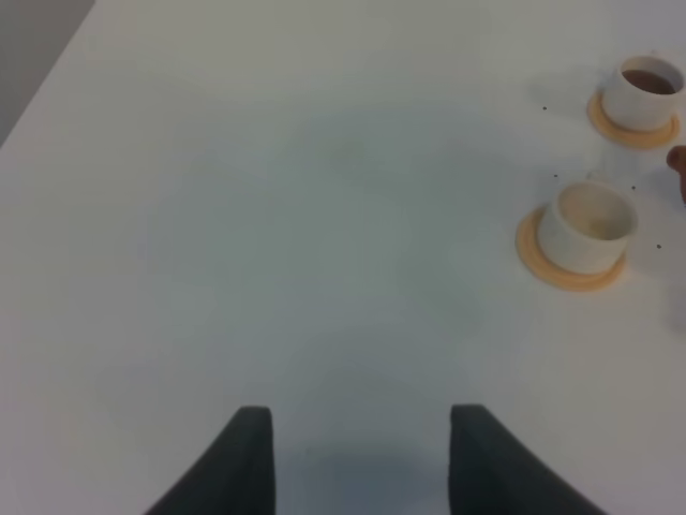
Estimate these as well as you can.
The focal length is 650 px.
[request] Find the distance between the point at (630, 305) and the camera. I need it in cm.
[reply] 41.9 centimetres
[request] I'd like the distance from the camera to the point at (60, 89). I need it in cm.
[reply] 53.3 centimetres
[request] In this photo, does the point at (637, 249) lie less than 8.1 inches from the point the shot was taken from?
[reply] No
